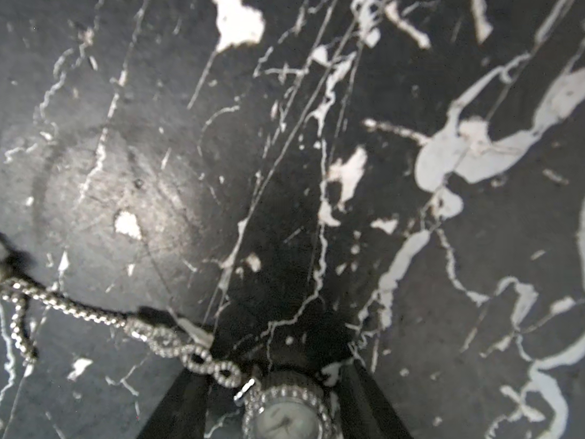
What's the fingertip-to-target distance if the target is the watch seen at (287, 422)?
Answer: 9 mm
